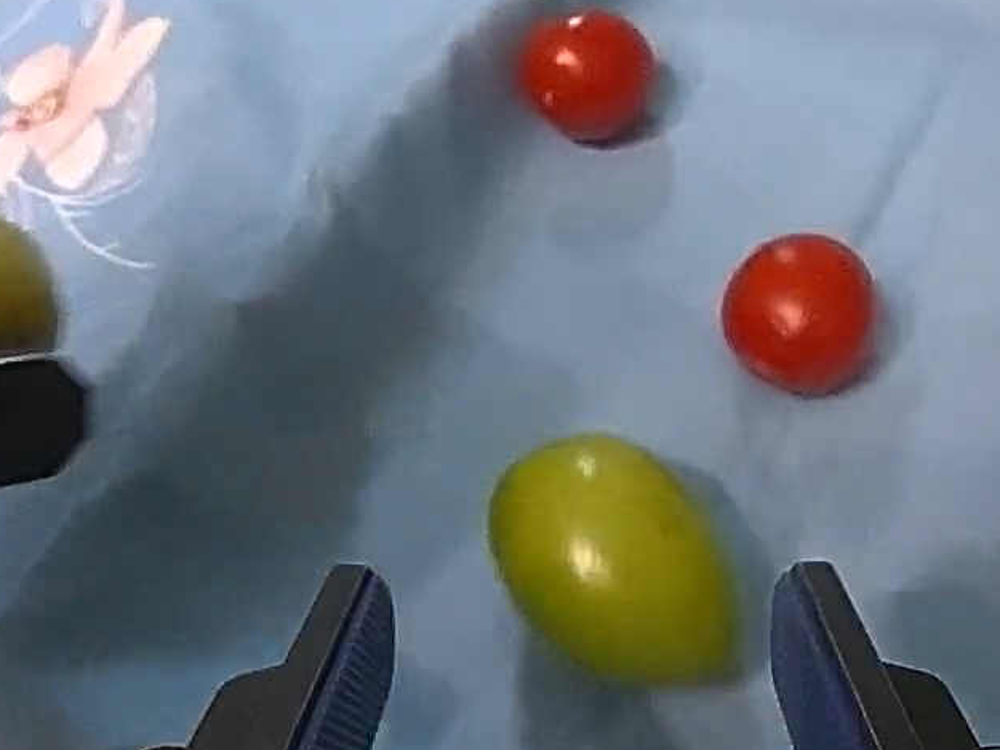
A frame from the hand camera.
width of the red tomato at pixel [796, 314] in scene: 27 mm.
